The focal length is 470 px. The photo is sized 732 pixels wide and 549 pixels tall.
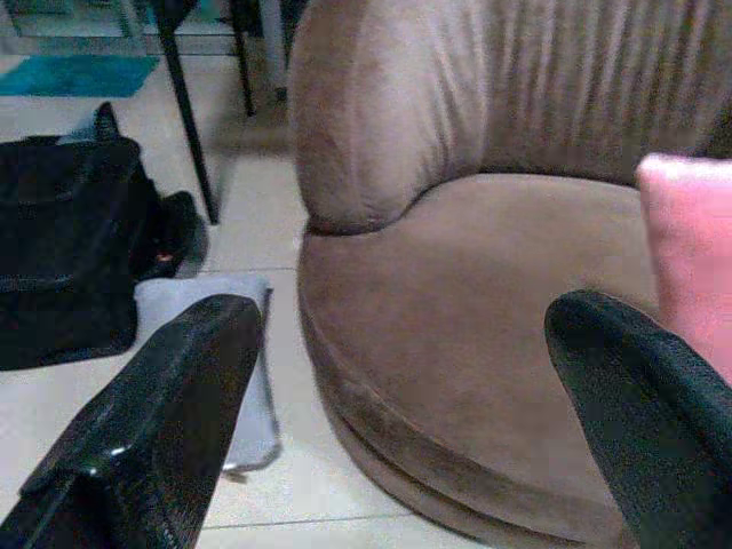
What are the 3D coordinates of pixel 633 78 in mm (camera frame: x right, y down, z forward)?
(406, -301, 706)

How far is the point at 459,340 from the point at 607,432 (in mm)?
464

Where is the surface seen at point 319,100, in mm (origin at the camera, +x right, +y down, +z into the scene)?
(-58, -208, 554)

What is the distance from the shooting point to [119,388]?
0.066 meters

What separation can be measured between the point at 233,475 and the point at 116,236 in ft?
1.646

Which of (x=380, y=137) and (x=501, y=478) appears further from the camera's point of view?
(x=380, y=137)

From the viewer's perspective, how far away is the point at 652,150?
75.1cm

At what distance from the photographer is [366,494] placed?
80.0 cm

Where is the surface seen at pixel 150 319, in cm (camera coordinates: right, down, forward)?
(-41.3, 8.5, 88.0)

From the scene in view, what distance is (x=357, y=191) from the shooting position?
2.009 ft

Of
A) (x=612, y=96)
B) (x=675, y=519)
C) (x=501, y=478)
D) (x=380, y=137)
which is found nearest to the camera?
(x=675, y=519)

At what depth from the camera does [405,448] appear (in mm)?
554

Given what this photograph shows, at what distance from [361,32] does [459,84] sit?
0.193 meters

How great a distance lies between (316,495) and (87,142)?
3.029 feet

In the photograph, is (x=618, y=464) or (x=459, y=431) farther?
(x=459, y=431)

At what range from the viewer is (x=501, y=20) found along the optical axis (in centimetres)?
67.6

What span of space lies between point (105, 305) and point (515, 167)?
789 mm

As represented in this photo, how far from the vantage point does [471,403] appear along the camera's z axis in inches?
19.81

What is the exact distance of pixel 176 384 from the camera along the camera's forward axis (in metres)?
0.067

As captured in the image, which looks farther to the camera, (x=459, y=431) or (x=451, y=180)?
(x=451, y=180)

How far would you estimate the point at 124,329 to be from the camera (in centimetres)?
92.8

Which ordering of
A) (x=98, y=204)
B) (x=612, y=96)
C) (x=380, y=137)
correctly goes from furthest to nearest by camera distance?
1. (x=98, y=204)
2. (x=612, y=96)
3. (x=380, y=137)

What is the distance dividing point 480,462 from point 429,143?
0.441m
